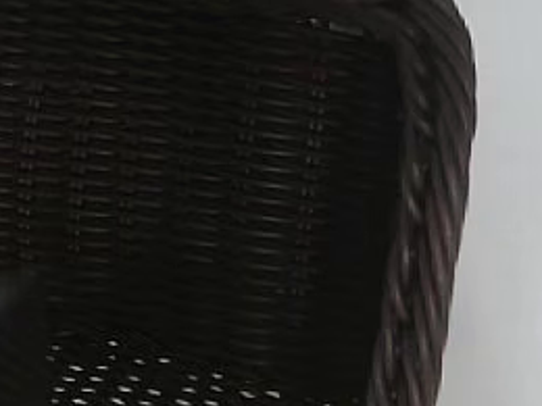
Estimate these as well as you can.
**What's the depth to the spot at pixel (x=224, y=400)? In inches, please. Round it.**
14 inches.

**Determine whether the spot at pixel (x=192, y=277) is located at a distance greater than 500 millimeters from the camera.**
No.

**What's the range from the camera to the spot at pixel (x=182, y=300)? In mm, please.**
370 millimeters.

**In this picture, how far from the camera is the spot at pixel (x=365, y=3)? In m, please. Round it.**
0.23 meters.

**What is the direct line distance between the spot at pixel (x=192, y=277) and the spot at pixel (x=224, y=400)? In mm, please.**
41 millimeters.

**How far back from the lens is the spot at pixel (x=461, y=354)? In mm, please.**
339 millimeters.

